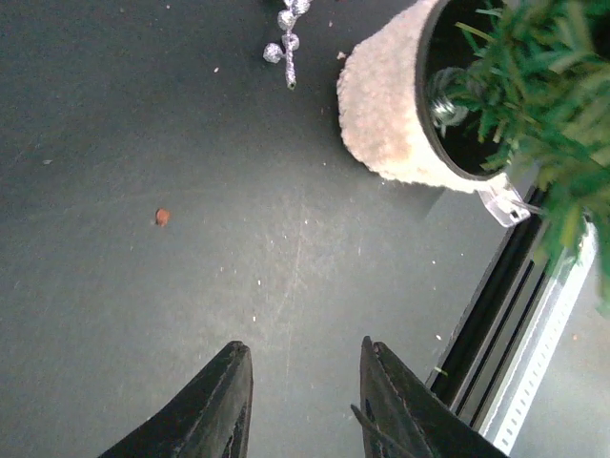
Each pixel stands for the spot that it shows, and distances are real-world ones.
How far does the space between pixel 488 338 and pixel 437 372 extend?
0.059 meters

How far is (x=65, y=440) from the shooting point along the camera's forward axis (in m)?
0.159

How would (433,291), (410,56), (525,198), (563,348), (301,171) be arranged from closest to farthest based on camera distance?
(410,56) → (301,171) → (433,291) → (525,198) → (563,348)

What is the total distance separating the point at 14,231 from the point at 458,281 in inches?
11.43

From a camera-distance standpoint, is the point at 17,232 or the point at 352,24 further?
the point at 352,24

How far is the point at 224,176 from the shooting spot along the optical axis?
0.187 meters

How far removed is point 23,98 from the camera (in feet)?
0.462

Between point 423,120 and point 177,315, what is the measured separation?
146 millimetres

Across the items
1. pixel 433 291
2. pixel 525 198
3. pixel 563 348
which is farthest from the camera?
pixel 563 348

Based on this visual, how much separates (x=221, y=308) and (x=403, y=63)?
0.482 feet

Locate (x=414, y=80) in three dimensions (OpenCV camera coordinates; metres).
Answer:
(0.047, -0.067, 0.164)

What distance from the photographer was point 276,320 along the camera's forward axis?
8.33 inches

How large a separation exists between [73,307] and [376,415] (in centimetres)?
13.7

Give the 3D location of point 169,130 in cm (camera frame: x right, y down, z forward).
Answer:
(-6.3, -4.7, 17.1)

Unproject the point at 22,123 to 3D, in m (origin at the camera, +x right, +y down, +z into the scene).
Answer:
(-0.108, -0.041, 0.141)

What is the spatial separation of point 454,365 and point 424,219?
14.4 cm

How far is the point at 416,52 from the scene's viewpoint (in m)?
0.163

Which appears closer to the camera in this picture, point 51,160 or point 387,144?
point 51,160

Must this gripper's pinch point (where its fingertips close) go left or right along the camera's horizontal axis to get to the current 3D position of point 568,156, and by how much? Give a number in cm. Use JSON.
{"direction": "right", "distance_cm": 7.9}

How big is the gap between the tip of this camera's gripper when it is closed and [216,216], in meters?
0.110

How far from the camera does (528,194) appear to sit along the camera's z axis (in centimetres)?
35.8

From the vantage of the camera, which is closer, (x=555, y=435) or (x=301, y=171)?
(x=301, y=171)

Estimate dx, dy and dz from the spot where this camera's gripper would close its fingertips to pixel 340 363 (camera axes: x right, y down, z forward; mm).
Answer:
(22, 51, 146)

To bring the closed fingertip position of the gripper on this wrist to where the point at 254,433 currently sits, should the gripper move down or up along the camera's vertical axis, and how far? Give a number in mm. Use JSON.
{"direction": "down", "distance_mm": 80}

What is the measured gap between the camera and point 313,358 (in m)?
0.229

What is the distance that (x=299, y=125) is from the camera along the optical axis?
0.684 ft

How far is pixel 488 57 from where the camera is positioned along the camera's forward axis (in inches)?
6.07
